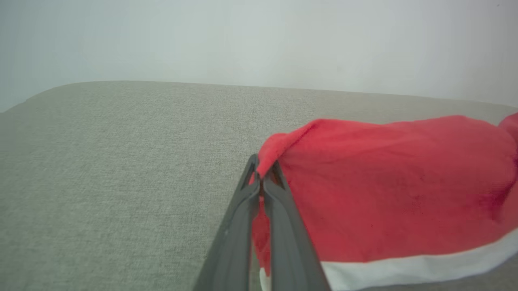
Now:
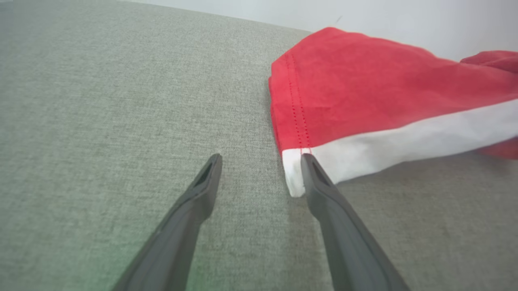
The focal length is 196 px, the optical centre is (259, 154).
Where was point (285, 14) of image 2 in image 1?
[289, 71]
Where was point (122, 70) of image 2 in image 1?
[161, 179]
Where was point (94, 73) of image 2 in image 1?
[137, 186]
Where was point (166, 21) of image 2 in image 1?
[190, 109]
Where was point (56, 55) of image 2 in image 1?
[99, 167]
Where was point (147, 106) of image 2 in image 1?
[191, 222]
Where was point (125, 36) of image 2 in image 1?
[157, 135]
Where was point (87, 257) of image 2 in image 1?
out of view
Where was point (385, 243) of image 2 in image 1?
out of view
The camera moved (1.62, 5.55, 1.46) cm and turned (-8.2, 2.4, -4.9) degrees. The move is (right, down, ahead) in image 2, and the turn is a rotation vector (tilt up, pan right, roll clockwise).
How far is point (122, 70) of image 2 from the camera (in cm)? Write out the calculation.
In image 1: (161, 179)
Lens distortion: too large to triangulate
Estimated depth ≈ 14.6 cm
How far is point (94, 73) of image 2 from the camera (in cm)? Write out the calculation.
In image 1: (137, 186)
Lens distortion: too large to triangulate
Estimated depth ≈ 14.0 cm
